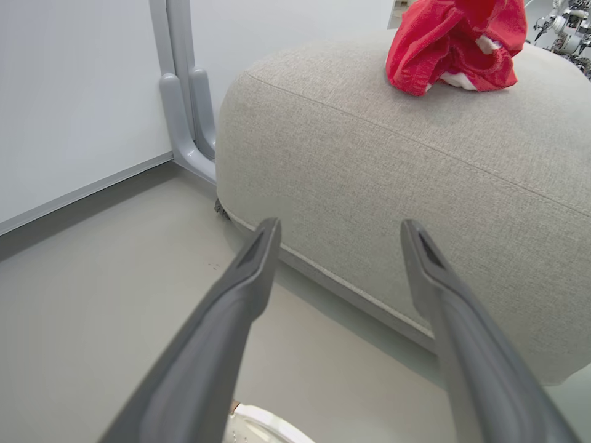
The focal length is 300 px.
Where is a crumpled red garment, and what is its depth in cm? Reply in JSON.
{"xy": [452, 46], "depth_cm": 32.2}
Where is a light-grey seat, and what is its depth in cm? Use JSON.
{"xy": [430, 165], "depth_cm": 29.7}
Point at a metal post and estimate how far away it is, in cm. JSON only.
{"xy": [184, 98], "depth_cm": 61.4}
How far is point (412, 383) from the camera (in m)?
0.440
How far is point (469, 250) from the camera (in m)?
0.296
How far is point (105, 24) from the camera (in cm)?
43.7
